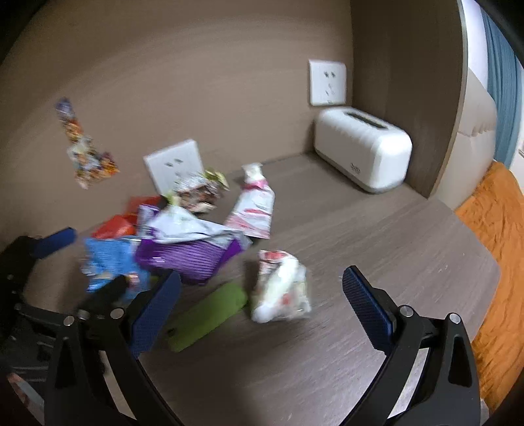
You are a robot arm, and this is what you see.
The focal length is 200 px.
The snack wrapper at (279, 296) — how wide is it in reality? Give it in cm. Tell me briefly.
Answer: The snack wrapper at (279, 296) is approximately 4 centimetres in width.
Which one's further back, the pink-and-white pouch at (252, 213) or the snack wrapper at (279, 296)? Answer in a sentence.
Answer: From the camera's viewpoint, the farther of the pink-and-white pouch at (252, 213) and the snack wrapper at (279, 296) is the pink-and-white pouch.
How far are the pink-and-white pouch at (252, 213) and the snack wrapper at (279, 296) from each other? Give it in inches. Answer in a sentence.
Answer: Between the pink-and-white pouch at (252, 213) and the snack wrapper at (279, 296), the distance is 5 inches.
